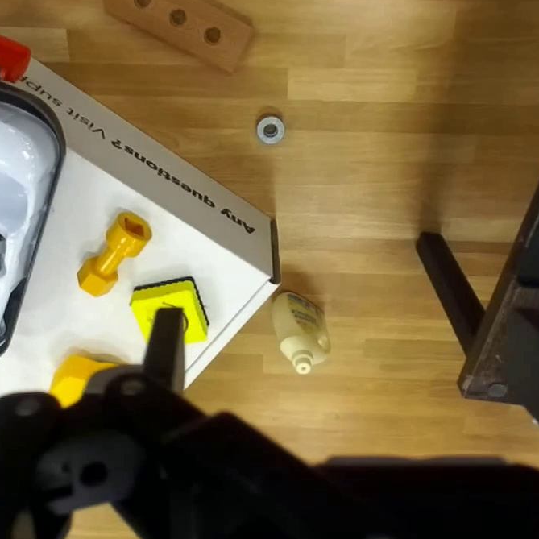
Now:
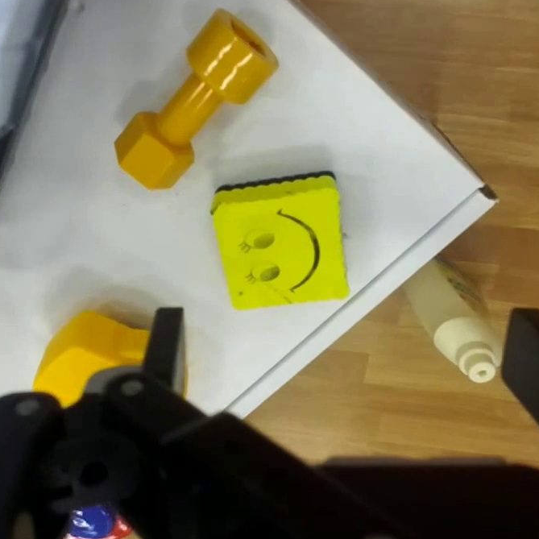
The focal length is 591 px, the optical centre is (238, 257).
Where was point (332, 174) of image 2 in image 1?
[191, 278]
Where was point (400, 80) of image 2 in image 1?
[249, 196]
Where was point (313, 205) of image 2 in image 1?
[180, 298]
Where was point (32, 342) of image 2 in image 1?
[44, 373]
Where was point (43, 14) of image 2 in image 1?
[35, 235]
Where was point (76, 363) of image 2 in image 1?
[69, 385]
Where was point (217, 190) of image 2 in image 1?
[134, 289]
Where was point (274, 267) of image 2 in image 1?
hidden
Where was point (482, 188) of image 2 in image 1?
[270, 279]
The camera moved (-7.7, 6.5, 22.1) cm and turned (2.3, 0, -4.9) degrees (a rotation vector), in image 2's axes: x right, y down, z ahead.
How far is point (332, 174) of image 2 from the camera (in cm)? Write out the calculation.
Match in image 1: (191, 278)
Lens distortion: small
Without the rotation = (191, 278) rotated by (-2.3, 0, 4.9) degrees = (188, 298)
Shift in x = 188 − 332 = -144 px
Pixels from centre = 188 − 238 = -50 px
Depth = (focal length × move right − pixels from centre × move ahead) ÷ shift = (591 × (-7.7) − (-50) × 22.1) ÷ (-144) = (-4550.7 − (-1105)) ÷ (-144) = -3445.7 ÷ (-144) = 23.9 cm
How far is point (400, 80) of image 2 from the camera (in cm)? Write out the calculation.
Match in image 1: (249, 196)
Lens distortion: small
Without the rotation = (249, 196) rotated by (-2.3, 0, 4.9) degrees = (253, 221)
Shift in x = 253 − 400 = -147 px
Pixels from centre = 253 − 238 = 15 px
Depth = (focal length × move right − pixels from centre × move ahead) ÷ shift = (591 × (-7.7) − 15 × 22.1) ÷ (-147) = (-4550.7 − 331.5) ÷ (-147) = -4882.2 ÷ (-147) = 33.2 cm
